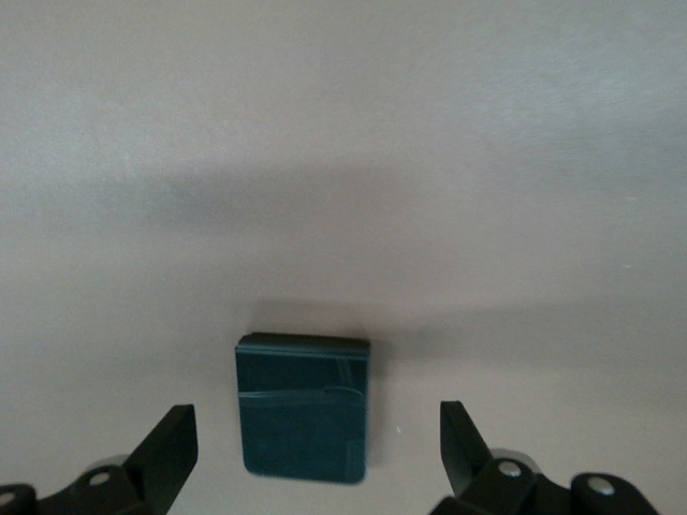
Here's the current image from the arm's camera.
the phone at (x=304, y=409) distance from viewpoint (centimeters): 22.4
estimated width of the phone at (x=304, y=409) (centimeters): 6.9
